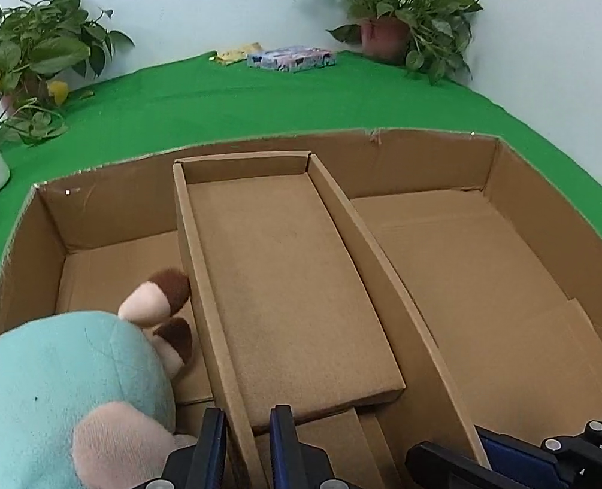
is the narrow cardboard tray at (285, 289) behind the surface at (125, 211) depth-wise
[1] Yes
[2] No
[2] No

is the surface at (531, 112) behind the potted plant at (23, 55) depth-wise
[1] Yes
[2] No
[1] Yes

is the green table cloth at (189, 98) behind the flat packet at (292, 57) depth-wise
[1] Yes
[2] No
[2] No

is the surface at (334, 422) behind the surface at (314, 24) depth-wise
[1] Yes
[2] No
[2] No

